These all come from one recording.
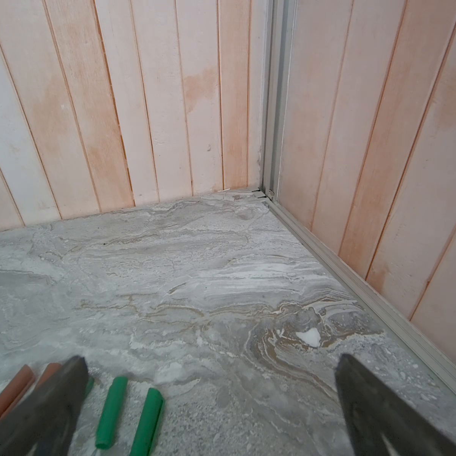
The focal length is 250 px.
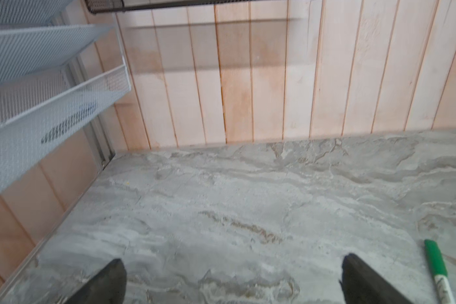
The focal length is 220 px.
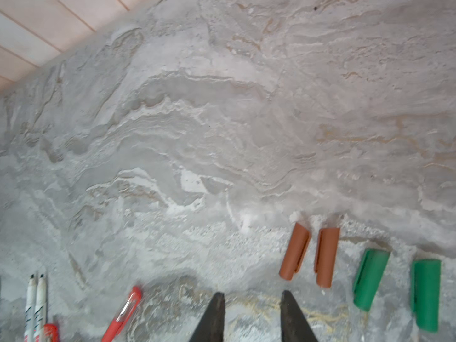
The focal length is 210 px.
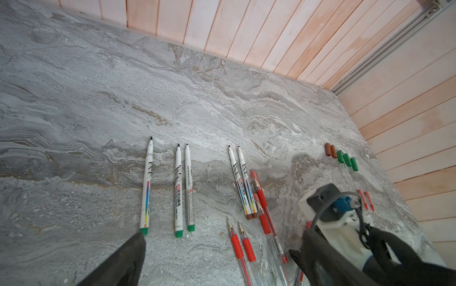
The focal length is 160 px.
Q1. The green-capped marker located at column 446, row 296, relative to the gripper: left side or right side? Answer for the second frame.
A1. Right

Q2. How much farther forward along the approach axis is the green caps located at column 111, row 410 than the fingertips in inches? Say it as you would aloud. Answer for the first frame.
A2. Two inches

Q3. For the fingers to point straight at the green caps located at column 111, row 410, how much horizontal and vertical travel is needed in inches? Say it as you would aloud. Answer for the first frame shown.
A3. Left by three inches, down by four inches

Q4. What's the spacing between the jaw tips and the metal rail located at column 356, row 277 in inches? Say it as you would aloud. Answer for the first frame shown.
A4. Eleven inches

